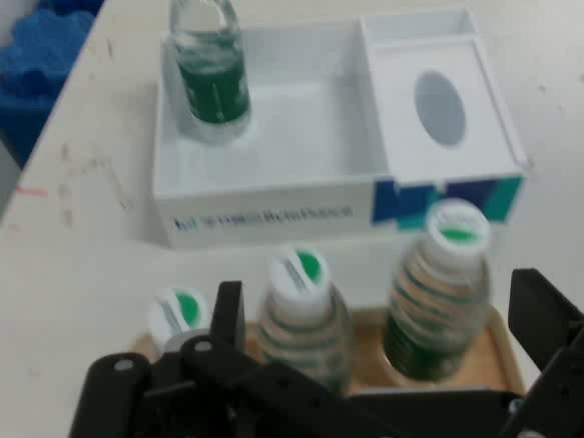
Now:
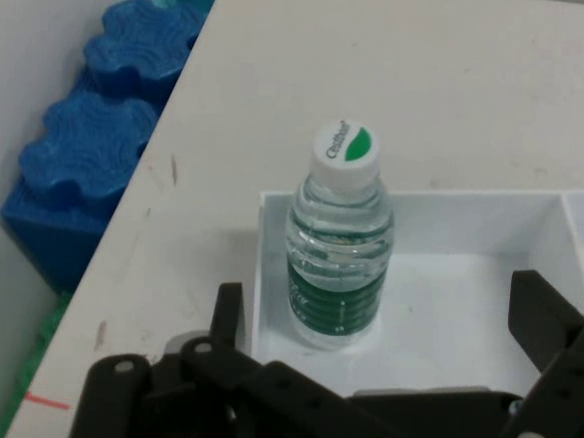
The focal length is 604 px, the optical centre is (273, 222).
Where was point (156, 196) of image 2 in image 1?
[98, 66]
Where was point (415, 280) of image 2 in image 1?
[281, 100]
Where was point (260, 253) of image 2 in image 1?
[163, 68]
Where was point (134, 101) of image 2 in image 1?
[79, 12]
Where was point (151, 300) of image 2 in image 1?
[98, 128]
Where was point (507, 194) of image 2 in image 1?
[325, 22]
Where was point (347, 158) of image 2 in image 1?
out of view
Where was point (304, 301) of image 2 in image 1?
[193, 94]
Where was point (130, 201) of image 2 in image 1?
[79, 71]
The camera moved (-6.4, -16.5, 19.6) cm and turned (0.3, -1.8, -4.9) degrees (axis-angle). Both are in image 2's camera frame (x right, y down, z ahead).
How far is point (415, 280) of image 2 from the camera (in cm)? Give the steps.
Same point in image 1: (281, 100)
Lens distortion: small
Corrected for the turn = (281, 100) rotated by (-0.3, 1.8, 4.9) degrees = (310, 105)
Shift in y = 105 − 280 = -175 px
Pixels from centre = 105 − 222 = -117 px
Depth = (focal length × move down − pixels from centre × move ahead) / shift = (604 × (-16.5) − (-117) × 19.6) / (-175) = (-9966 − (-2293.2)) / (-175) = -7672.8 / (-175) = 43.8 cm
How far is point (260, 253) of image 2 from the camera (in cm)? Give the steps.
Same point in image 1: (163, 68)
Lens distortion: small
Corrected for the turn = (163, 68) rotated by (-0.3, 1.8, 4.9) degrees = (196, 64)
Shift in y = 64 − 253 = -189 px
Pixels from centre = 64 − 222 = -158 px
Depth = (focal length × move down − pixels from centre × move ahead) / shift = (604 × (-16.5) − (-158) × 19.6) / (-189) = (-9966 − (-3096.8)) / (-189) = -6869.2 / (-189) = 36.3 cm
